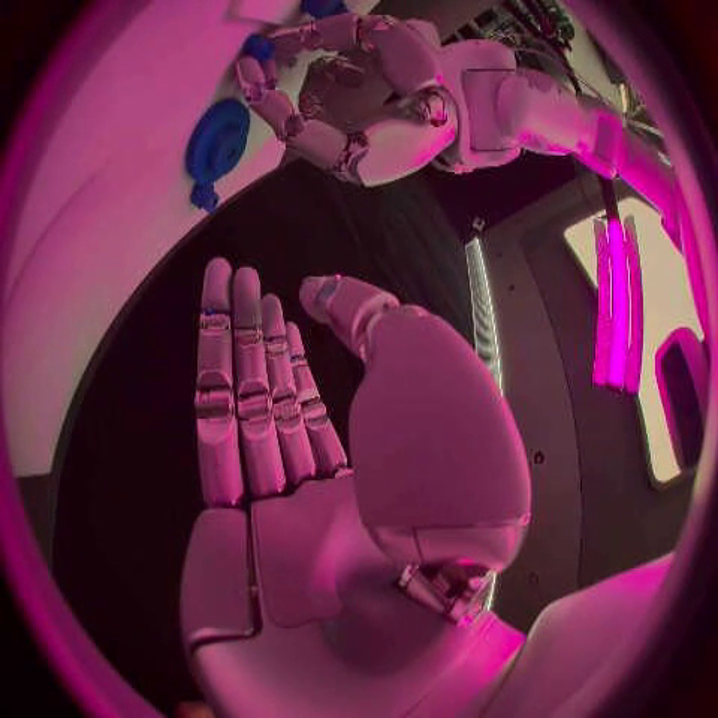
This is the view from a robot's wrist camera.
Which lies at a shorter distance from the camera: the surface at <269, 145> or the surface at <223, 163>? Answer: surface at <223, 163>
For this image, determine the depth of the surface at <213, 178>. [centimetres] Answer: 12.0
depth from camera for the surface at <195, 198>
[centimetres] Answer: 13.2
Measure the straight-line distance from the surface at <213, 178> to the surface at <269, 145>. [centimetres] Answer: 11.6
